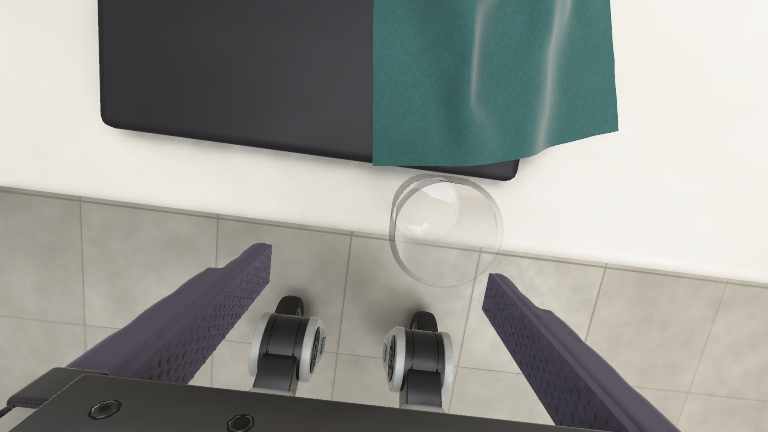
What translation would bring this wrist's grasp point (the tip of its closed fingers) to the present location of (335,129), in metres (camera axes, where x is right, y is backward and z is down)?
(-0.031, -0.035, -0.097)

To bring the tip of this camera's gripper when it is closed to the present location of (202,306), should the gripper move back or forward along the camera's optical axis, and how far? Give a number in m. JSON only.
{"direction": "back", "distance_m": 0.083}

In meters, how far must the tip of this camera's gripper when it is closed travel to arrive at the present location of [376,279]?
0.880

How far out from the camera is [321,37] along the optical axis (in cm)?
22.8

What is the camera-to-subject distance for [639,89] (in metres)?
0.259

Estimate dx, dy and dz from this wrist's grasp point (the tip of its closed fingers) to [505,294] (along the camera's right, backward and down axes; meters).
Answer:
(0.065, 0.028, 0.004)

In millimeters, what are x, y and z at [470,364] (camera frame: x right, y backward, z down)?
(286, -1135, 491)

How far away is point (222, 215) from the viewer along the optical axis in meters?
1.022

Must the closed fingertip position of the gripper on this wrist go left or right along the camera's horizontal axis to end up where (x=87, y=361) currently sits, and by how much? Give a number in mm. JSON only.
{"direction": "left", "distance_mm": 72}

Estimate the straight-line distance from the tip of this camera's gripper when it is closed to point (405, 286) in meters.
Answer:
0.893

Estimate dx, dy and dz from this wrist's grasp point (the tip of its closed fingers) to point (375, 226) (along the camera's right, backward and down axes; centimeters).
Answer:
(-0.4, -7.3, -2.8)

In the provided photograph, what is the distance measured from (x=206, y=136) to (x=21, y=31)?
15.3 cm

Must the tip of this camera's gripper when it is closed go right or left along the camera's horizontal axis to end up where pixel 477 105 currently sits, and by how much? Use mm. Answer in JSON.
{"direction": "right", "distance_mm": 66}

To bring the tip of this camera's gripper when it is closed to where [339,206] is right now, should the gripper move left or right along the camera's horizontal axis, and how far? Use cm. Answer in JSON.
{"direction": "left", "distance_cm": 3.3}

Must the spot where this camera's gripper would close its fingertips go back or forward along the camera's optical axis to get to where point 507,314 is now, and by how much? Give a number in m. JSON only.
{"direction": "back", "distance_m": 0.032}

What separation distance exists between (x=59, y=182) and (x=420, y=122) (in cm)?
28.1

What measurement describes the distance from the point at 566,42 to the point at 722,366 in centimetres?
149.0

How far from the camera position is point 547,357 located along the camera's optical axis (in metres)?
0.133

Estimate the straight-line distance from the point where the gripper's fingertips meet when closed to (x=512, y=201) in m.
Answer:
0.135

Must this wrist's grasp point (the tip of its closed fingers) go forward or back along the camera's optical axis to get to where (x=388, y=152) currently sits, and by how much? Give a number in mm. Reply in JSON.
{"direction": "forward", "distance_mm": 38}
